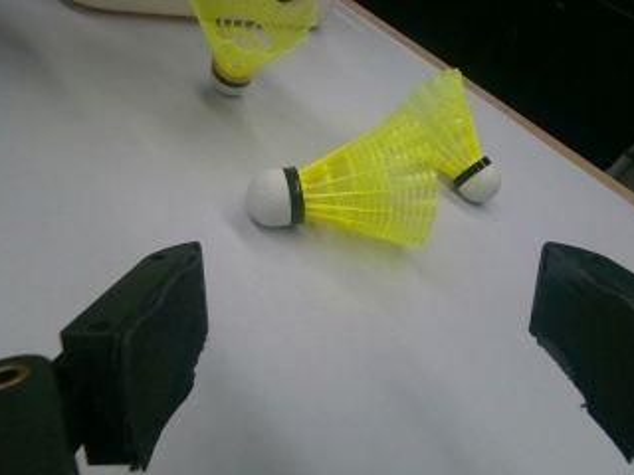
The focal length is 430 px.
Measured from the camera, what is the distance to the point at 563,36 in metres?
1.311

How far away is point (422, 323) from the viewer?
192 millimetres

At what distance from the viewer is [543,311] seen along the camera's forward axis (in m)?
0.089

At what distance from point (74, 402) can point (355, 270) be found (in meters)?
0.152

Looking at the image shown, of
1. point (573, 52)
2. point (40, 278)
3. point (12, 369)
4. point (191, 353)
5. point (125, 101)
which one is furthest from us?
point (573, 52)

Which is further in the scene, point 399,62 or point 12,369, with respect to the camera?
point 399,62

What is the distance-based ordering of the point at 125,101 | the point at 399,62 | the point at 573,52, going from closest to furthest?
1. the point at 125,101
2. the point at 399,62
3. the point at 573,52

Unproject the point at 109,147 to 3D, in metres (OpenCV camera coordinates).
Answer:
(-0.100, -0.044, 0.212)

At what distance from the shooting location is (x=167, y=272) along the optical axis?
82 mm

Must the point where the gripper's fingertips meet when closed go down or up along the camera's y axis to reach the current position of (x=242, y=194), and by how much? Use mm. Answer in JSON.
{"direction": "up", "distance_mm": 30}

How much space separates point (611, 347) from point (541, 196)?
28.0 cm

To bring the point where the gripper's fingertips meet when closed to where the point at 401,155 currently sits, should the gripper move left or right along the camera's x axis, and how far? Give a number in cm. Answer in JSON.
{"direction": "right", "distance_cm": 2.3}

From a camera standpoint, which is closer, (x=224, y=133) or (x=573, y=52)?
(x=224, y=133)

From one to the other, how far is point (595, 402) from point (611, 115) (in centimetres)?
165.2

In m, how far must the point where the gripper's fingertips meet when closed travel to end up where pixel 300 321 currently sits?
0.069

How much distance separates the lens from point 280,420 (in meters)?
0.143

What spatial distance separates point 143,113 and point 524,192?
10.38 inches

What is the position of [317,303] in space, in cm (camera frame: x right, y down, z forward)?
(0.1, 2.8, 18.3)

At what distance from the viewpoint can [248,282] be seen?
180mm

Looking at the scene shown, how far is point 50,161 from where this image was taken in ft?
0.635

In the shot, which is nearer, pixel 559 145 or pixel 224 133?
pixel 224 133

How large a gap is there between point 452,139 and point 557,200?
0.394 feet

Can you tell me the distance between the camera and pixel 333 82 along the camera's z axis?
13.83 inches

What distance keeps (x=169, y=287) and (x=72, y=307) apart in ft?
0.304

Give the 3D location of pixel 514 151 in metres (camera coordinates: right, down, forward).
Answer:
(0.172, -0.075, 0.366)

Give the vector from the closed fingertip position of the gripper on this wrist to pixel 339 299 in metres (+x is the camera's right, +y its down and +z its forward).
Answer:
(-0.003, 0.019, 0.075)

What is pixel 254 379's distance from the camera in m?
0.150
